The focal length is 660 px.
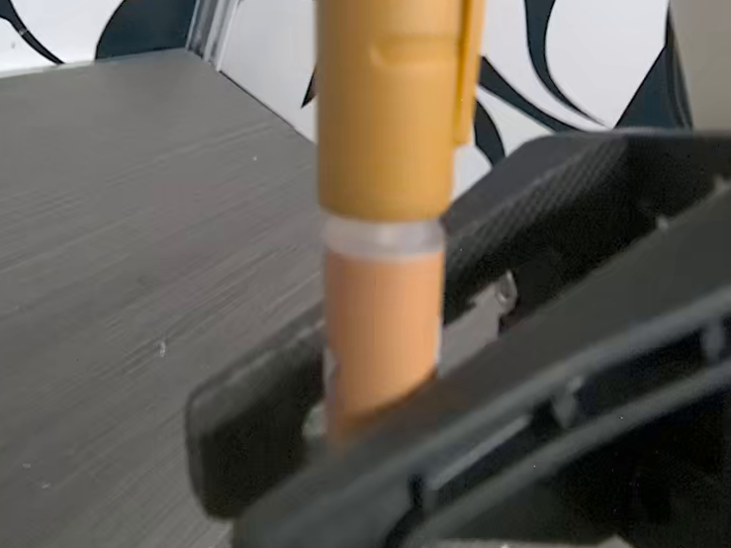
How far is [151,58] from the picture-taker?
74.5cm

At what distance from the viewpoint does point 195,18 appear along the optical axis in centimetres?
82.8

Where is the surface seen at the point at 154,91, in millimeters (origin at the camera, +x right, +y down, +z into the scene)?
(-223, -184, 690)

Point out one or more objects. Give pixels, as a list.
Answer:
- orange-brown pen (381, 348)

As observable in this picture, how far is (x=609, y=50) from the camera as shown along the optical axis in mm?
628

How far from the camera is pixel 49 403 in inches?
14.96

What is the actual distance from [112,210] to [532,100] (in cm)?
42.4

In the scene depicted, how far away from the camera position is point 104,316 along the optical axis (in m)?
0.441

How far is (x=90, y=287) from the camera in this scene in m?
0.456

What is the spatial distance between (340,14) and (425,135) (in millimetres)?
12

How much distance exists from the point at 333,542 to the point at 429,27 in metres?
0.043

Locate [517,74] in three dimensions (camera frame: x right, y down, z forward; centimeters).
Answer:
(15.9, -19.6, 67.8)

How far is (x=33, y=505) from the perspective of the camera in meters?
0.337

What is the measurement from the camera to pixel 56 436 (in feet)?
1.205
